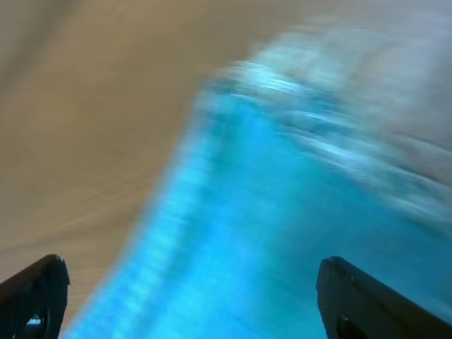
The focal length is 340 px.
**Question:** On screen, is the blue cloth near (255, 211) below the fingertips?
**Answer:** No.

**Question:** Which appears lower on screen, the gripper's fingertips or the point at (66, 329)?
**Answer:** The point at (66, 329).

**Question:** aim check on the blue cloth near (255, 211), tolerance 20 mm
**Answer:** No.

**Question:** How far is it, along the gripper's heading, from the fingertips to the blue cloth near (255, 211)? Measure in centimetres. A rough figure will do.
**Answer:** Roughly 6 cm.

